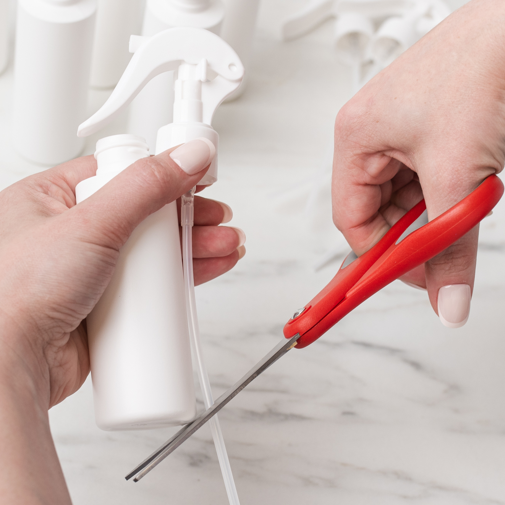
Q1. Quick question, how long is the scissors blade @ (210, 411)? [cm] Answer in JSON.
A1. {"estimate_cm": 9.7}

Q2. How much does the scissors measure along its longest side? [cm] Answer in JSON.
A2. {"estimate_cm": 20.4}

Q3. I'd like to know the distance between the spray nozzle @ (178, 56) and the scissors blade @ (210, 411). [cm] Answer in JSON.
A3. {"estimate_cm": 15.2}

